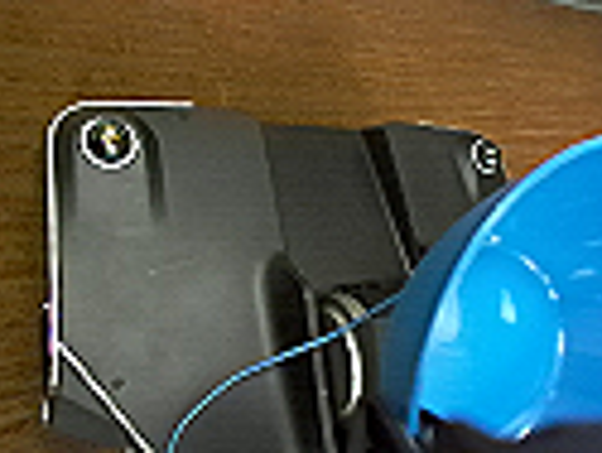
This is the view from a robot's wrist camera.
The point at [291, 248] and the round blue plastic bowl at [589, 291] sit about 36.5 cm from each other.
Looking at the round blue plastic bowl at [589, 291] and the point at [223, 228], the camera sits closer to the round blue plastic bowl at [589, 291].
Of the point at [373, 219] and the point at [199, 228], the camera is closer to the point at [199, 228].
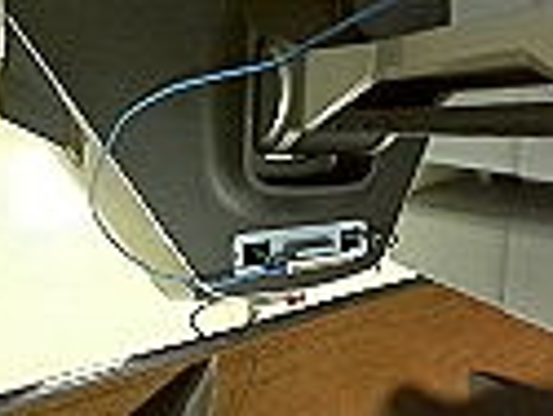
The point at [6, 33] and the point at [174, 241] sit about 25.0 cm from each other.
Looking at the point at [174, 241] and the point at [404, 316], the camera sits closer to the point at [174, 241].
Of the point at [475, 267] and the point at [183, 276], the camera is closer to the point at [183, 276].
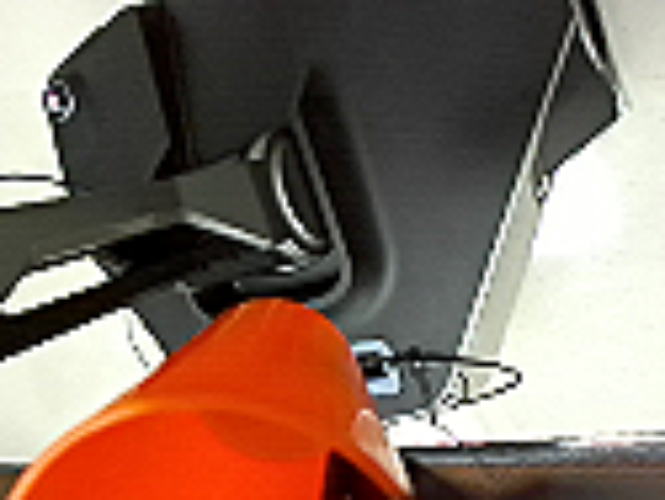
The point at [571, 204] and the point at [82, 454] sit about 68.5 cm from each other.
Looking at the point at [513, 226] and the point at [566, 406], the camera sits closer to the point at [513, 226].
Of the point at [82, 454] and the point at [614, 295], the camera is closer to the point at [82, 454].
